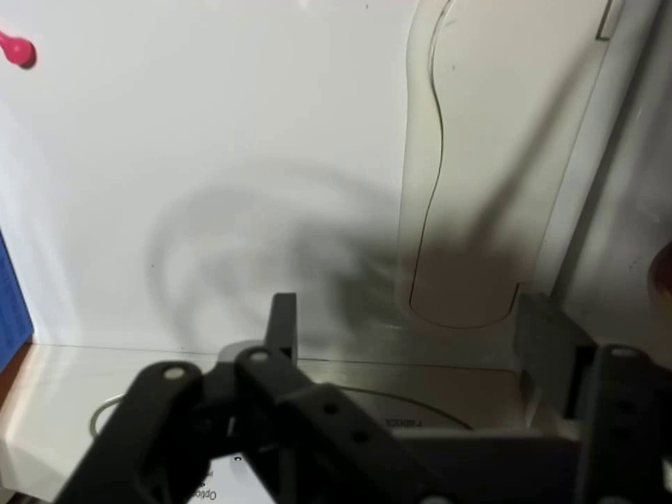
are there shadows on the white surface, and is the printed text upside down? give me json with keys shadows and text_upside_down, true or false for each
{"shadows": true, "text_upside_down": true}
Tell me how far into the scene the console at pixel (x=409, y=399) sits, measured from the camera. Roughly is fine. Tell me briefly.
It's 19 inches away.
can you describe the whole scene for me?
a black gripper is reaching over a smooth white surface, with a panel of upside-down printed labels along the bottom that looks like an appliance's controls. a long off-white piece with a rounded end sits towards the right. bits of something pink and something blue show at the left edge.
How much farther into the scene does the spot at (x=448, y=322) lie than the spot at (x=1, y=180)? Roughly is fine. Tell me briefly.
3 inches.
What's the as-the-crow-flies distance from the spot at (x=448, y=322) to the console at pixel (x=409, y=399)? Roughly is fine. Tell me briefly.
roughly 3 inches
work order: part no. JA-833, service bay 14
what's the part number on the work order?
the part number is JA-833.
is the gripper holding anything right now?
no, there's nothing to be seen between its open black fingers.
